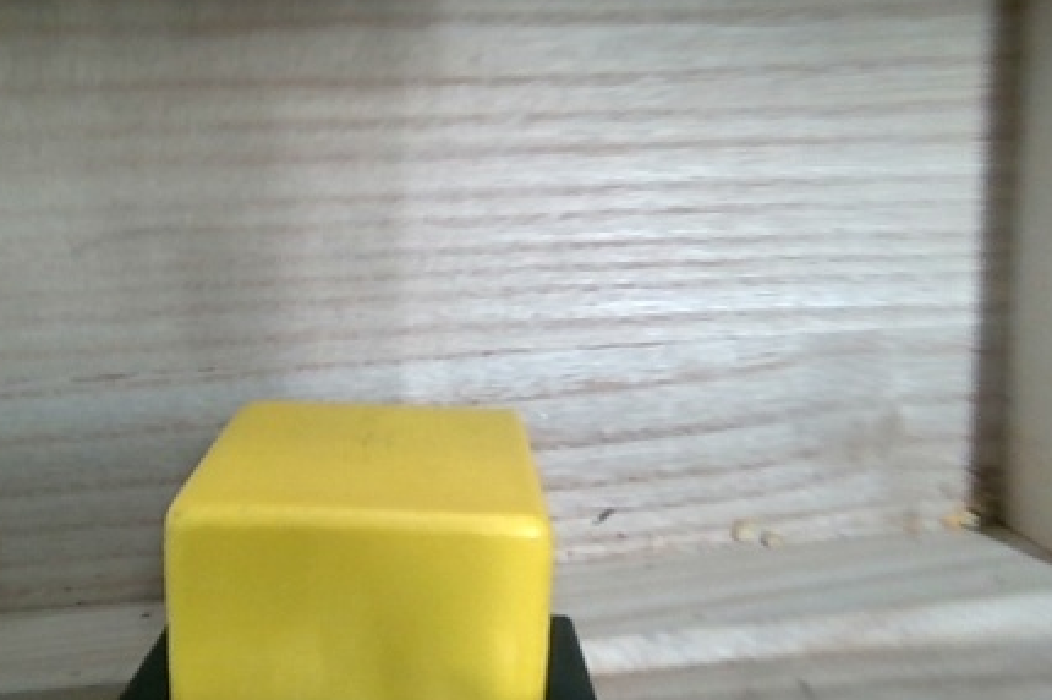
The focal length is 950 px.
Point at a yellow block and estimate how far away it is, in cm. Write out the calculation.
Pixel: (360, 551)
Edges: (170, 619), (546, 629)
Apparent size = √((546 - 170)² + (629 - 619)²) = 376 px
Real size ≈ 4.8 cm
Distance from the camera = focal length × real size / apparent size = 950 × 4.8 / 376 = 12.1 cm
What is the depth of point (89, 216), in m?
0.202
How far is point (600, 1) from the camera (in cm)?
21.1
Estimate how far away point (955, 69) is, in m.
0.222
